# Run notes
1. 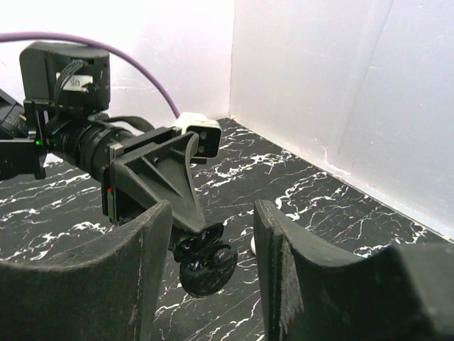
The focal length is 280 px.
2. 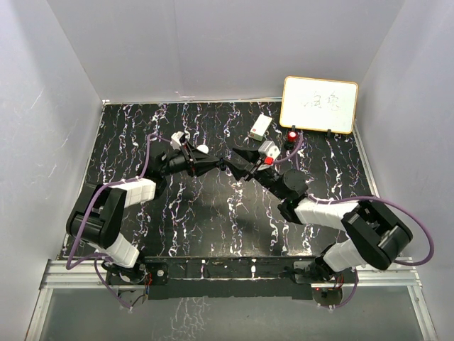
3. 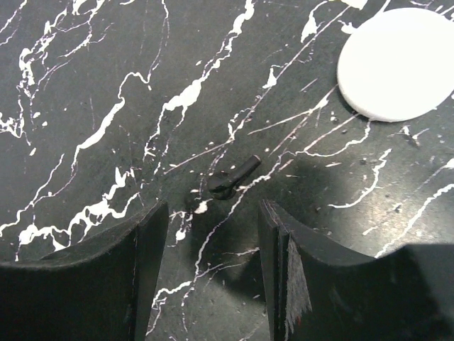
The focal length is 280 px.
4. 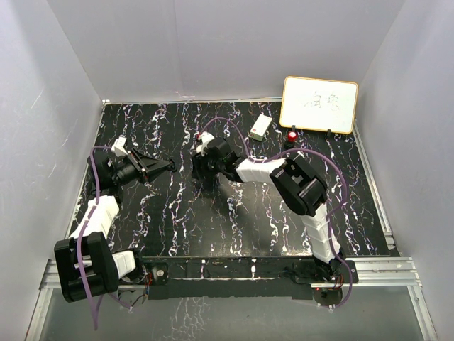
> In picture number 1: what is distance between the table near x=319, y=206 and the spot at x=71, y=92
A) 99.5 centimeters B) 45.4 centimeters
B
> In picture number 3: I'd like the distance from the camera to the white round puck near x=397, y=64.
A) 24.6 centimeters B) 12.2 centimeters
B
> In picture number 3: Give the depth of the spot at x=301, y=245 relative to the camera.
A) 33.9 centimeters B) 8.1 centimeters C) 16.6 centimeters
B
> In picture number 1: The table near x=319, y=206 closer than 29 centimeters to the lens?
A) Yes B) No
B
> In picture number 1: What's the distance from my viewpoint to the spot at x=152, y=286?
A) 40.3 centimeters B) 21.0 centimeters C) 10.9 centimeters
C
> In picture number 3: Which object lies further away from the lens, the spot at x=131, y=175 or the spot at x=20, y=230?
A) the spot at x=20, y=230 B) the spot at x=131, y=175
A
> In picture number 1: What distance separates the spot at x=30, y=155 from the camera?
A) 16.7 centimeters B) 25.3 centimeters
B
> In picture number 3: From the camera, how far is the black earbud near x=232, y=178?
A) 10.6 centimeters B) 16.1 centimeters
B
